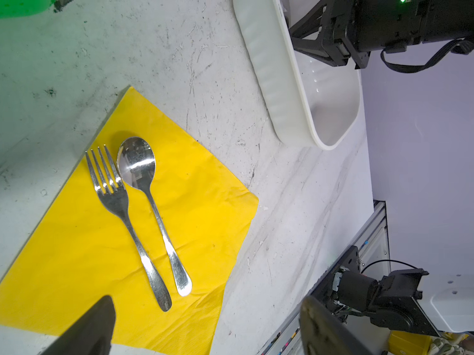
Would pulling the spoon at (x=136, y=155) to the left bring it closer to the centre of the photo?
no
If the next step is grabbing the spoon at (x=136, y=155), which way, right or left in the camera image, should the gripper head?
left
